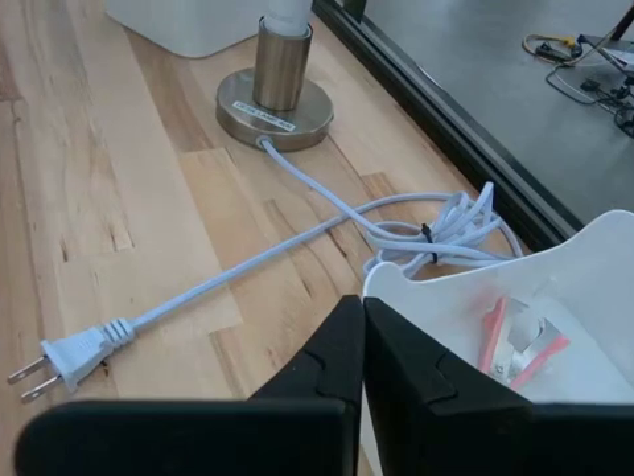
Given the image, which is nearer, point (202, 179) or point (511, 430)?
point (511, 430)

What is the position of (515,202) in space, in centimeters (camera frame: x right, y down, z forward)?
(15.4, -2.7, 33.1)

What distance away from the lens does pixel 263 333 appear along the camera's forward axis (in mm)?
241

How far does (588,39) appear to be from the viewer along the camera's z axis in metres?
3.027

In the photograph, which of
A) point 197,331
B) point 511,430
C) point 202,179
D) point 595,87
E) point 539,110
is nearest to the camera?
point 511,430

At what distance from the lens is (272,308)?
0.252 meters

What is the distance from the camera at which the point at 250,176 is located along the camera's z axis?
320 mm

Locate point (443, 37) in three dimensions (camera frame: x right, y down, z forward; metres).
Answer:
(0.810, -1.285, 2.745)

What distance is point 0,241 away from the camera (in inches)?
9.68

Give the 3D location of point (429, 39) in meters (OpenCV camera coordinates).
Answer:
(0.711, -1.251, 2.693)

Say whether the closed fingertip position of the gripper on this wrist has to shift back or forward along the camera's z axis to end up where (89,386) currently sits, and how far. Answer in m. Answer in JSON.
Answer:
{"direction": "forward", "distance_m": 0.096}

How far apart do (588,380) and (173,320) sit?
249 millimetres

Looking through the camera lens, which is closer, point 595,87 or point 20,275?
point 20,275

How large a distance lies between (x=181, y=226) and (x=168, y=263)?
3.0 centimetres

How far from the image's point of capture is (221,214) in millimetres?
290

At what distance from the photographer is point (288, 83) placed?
336 mm

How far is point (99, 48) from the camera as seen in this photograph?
388 millimetres

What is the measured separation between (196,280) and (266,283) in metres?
0.041

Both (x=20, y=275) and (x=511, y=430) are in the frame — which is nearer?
(x=511, y=430)

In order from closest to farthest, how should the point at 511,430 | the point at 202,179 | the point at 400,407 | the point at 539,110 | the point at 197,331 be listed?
the point at 511,430
the point at 400,407
the point at 197,331
the point at 202,179
the point at 539,110

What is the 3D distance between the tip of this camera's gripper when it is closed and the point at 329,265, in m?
0.173

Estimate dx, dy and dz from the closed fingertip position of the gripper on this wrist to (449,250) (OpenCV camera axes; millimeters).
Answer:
(68, -12, 149)

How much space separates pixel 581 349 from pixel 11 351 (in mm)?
326

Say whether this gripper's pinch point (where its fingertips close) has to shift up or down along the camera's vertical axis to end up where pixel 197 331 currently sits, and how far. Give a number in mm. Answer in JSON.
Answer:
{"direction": "down", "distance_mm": 32}

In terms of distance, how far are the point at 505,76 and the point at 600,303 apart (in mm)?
2695

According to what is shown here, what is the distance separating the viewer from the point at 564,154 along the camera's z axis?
84.02 inches

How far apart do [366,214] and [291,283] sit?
86 mm
